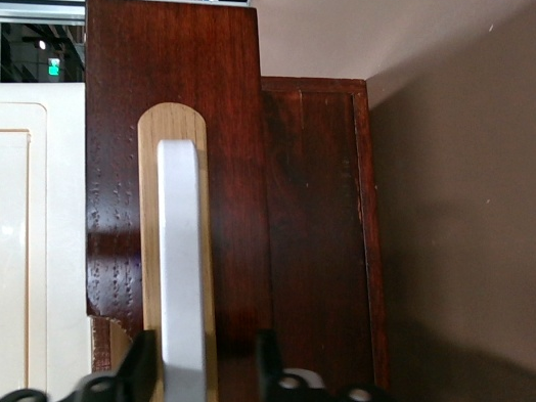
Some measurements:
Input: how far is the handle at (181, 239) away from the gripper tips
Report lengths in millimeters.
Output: Approx. 44 millimeters.
